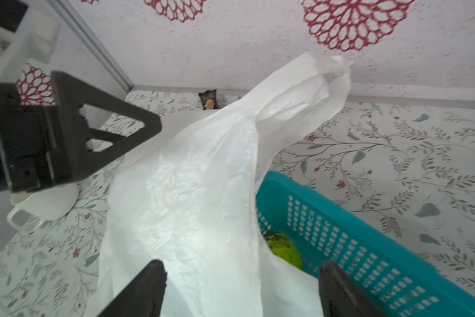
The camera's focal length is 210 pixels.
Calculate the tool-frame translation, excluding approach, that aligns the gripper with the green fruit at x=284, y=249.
right 2.1 in; down 5.3 in
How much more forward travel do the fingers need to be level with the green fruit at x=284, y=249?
5.2 in
